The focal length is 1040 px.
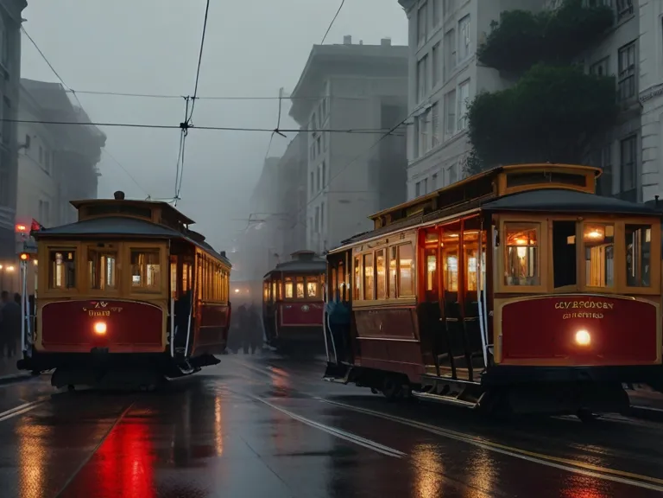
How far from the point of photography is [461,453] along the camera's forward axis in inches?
420

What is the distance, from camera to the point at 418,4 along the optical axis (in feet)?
163

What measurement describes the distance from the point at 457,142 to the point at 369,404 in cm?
2638

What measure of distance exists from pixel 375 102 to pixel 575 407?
53.3m

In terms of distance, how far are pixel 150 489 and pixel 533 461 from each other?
3.78m

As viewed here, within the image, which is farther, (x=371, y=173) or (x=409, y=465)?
(x=371, y=173)

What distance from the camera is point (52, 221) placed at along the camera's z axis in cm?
6166

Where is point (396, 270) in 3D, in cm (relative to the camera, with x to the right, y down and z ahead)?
(104, 34, 1662)

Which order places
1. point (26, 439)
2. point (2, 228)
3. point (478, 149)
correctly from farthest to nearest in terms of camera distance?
point (2, 228)
point (478, 149)
point (26, 439)

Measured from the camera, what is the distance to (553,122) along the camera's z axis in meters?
32.4

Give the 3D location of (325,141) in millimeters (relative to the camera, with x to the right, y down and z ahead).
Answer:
(-422, -6982, 67633)

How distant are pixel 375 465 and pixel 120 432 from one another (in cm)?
412

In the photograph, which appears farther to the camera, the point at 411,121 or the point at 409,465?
the point at 411,121

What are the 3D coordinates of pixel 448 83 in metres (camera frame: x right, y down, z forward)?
(4.91, -6.95, 43.88)

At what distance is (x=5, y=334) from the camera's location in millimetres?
29867

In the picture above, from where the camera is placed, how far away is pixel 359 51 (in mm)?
66997

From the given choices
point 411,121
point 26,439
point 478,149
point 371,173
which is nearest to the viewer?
point 26,439

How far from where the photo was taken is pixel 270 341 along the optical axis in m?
39.3

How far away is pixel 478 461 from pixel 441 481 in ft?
4.35

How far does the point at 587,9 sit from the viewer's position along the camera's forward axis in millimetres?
32223

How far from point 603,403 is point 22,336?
34.7 ft

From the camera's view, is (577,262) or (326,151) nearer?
(577,262)

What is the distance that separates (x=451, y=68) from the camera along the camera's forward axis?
144ft
